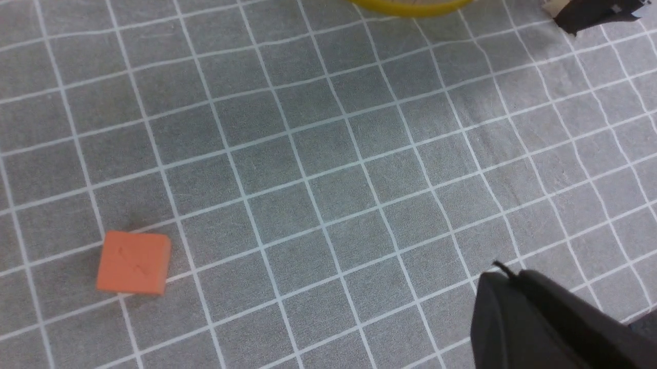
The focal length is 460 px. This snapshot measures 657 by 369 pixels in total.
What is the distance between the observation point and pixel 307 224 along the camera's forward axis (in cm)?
34.8

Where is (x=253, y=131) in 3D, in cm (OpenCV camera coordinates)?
(-6.0, -4.6, 35.8)

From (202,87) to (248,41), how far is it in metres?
0.056

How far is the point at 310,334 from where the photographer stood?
0.327 meters

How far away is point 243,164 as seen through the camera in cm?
34.9

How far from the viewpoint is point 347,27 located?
1.324 ft

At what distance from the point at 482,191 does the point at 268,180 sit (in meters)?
0.179

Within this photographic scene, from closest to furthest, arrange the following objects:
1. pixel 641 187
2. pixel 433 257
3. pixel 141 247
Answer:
pixel 141 247, pixel 433 257, pixel 641 187

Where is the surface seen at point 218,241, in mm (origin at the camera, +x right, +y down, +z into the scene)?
(-80, 37, 330)

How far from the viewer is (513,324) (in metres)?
0.088

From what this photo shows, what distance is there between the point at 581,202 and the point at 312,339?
0.266 metres

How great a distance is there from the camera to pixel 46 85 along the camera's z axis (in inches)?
13.06

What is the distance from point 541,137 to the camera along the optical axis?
0.422 m

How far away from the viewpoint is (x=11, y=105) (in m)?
0.323

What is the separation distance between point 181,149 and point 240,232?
2.95 inches

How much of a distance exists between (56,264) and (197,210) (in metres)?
0.094

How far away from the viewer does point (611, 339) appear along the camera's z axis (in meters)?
0.083

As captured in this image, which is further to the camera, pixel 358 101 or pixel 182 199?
pixel 358 101

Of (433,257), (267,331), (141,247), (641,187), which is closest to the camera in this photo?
(141,247)

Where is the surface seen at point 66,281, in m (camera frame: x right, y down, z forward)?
(-0.172, 0.059, 0.301)

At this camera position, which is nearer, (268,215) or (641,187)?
(268,215)

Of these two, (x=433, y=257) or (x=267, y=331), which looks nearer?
(x=267, y=331)

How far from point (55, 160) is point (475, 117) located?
332 millimetres
